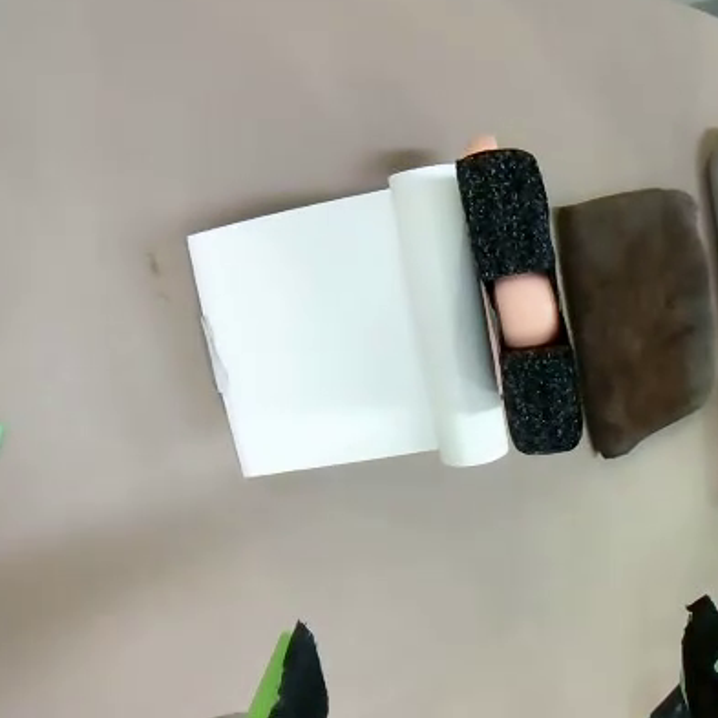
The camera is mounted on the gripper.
To fit around the black foam block at <501, 181>, the fingers should spread 2 centimeters.
The 3D distance between the black foam block at <501, 181> and the brown cloth at <634, 265> comes to 29 centimeters.
Measured from the camera, the black foam block at <501, 181> is 16 centimeters away.
